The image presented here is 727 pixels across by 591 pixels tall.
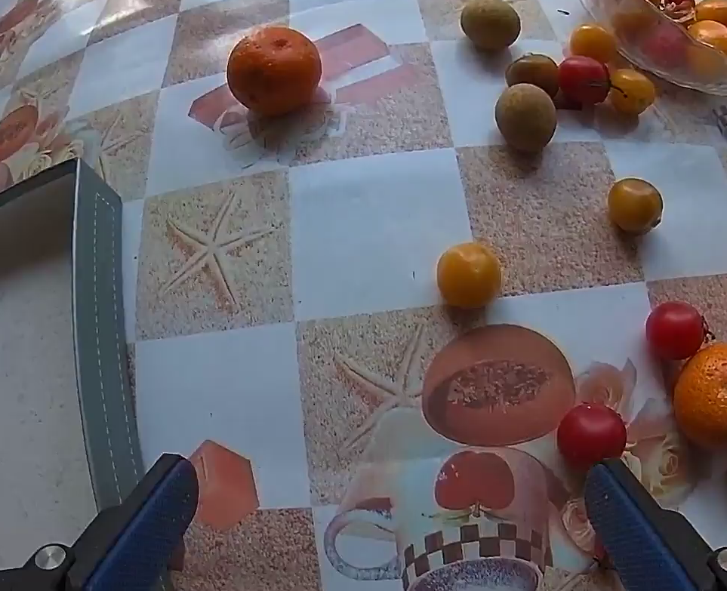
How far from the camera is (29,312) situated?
6.74 inches

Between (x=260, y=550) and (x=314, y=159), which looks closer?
(x=260, y=550)

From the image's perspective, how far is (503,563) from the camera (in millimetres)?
132

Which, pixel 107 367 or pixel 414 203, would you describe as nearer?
pixel 107 367

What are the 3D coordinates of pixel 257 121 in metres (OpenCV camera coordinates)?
(-0.046, -0.076, 0.190)

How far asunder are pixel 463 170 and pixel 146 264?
132mm

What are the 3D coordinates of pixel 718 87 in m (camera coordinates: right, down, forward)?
(0.162, -0.101, 0.154)

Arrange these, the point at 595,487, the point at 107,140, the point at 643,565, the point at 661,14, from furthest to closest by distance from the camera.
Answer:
the point at 107,140 > the point at 661,14 > the point at 595,487 > the point at 643,565

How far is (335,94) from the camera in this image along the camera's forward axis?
0.623 feet

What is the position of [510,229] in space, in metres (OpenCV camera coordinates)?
(0.054, -0.025, 0.165)

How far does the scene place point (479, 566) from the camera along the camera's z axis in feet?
0.436

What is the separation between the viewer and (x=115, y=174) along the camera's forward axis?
191mm

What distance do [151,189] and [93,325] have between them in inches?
2.79

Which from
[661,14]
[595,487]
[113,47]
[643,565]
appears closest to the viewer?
[643,565]

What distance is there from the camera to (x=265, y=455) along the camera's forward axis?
0.150 m

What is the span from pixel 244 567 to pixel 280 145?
0.163 m

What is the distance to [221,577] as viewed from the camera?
13.9cm

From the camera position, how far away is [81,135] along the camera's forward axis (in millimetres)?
201

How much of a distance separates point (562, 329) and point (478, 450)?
51 mm

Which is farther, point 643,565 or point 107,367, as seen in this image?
point 107,367

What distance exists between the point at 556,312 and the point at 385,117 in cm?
10.4

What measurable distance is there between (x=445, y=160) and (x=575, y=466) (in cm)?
12.3

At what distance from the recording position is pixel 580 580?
12.7cm
